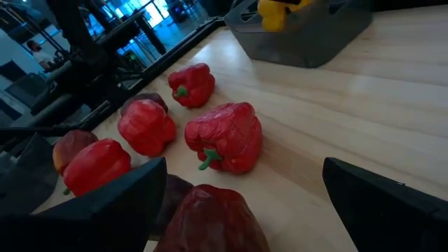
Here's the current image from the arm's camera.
> From this vantage point, how far off is the red pepper at pixel (190, 81)?
0.362 m
> Q: lateral offset of the red pepper at pixel (190, 81) from the end effector's fingertips.
0.066 m to the left
> What move in the gripper's own frame would carry the fingertips to the dark grey basket at pixel (323, 27)?
0.104 m to the right, 0.073 m up, 0.197 m forward
